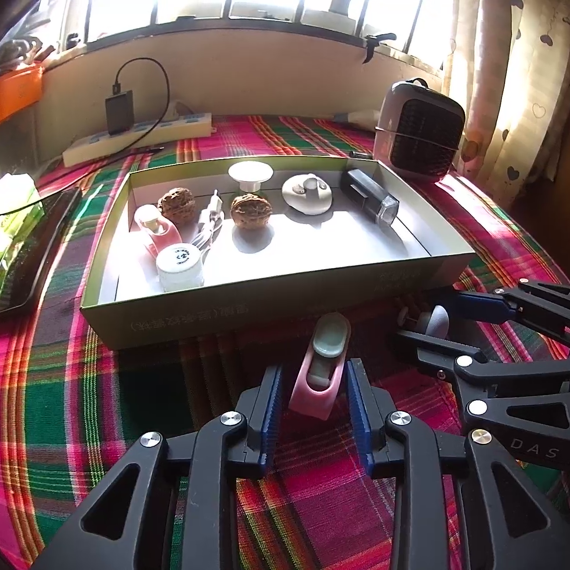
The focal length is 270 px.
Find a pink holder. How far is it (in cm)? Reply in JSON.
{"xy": [313, 402], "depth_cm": 10.5}
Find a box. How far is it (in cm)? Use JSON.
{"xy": [291, 274], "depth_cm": 11.9}
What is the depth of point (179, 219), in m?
0.169
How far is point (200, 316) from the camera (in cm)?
11.7
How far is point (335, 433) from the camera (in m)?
0.113
